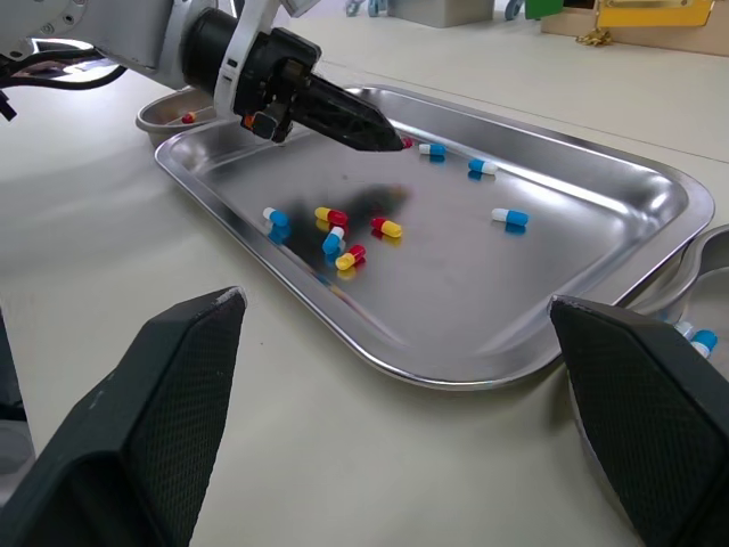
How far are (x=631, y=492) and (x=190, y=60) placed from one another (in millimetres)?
278

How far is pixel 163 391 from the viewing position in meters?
0.064

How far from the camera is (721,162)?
283mm

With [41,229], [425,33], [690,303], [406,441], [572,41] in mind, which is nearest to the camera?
[406,441]

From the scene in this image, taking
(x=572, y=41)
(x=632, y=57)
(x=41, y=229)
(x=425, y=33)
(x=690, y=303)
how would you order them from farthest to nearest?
(x=425, y=33)
(x=572, y=41)
(x=632, y=57)
(x=41, y=229)
(x=690, y=303)

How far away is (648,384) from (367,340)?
0.337 feet

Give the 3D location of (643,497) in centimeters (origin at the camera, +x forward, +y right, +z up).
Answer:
(7.0, 4.5, -3.5)

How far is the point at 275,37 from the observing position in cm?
24.6

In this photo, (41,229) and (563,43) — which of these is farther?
(563,43)

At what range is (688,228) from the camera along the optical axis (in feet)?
0.644

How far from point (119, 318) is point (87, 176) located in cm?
19.3

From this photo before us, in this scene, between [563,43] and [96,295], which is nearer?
[96,295]

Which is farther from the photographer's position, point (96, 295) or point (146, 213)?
point (146, 213)

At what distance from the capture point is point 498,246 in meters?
0.233

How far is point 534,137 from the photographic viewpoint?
0.284 metres

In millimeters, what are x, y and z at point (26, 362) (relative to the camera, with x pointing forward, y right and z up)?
(195, -149, -38)

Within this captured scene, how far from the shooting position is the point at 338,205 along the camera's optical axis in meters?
0.279

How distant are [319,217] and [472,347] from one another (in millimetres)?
128

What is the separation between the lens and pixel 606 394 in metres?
0.080

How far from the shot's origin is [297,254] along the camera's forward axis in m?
0.242

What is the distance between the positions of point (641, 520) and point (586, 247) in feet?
0.586

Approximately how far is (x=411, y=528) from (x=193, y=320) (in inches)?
3.67

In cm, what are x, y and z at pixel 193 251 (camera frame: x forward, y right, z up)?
(25.2, -9.7, 1.5)
